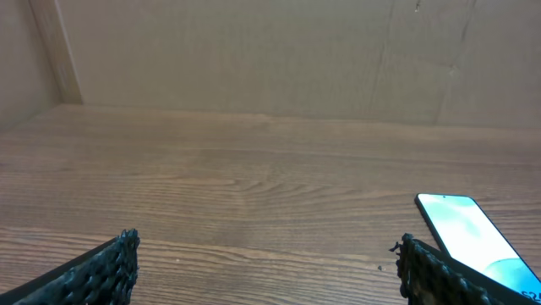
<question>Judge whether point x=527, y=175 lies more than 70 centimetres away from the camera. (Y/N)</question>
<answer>N</answer>
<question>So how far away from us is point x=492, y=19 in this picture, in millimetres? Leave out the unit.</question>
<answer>498</answer>
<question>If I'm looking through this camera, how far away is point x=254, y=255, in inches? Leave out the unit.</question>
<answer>11.5</answer>
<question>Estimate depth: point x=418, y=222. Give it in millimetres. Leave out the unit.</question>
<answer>339</answer>
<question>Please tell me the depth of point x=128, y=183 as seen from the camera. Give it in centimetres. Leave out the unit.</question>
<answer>39.3</answer>
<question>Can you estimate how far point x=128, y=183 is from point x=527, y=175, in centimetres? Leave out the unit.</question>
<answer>61.1</answer>
